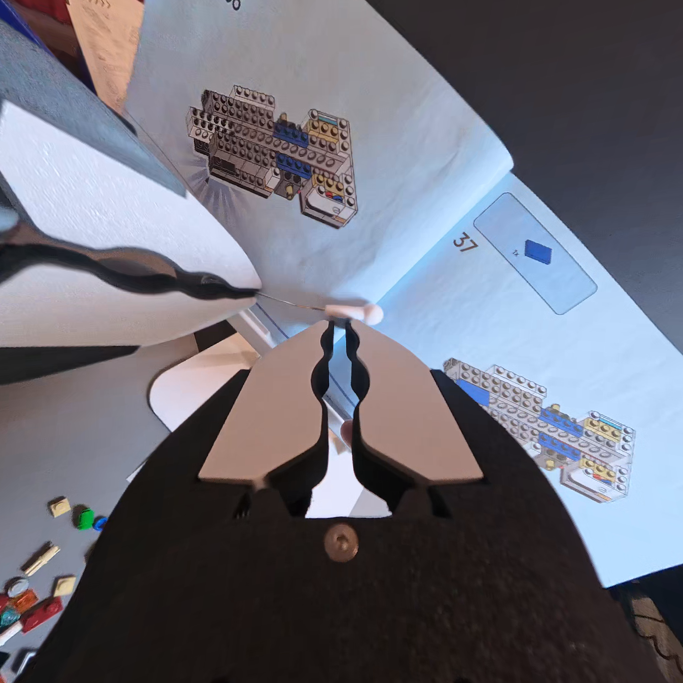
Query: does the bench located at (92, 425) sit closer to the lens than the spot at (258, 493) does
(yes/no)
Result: no
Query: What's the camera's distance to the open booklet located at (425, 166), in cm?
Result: Around 11.9 cm.
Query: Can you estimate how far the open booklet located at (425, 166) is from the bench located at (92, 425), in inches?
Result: roughly 11.3 in
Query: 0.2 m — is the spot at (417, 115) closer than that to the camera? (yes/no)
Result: yes
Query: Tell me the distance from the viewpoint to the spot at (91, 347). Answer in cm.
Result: About 9.9 cm from the camera.
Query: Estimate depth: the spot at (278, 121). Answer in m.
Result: The depth is 0.141 m.
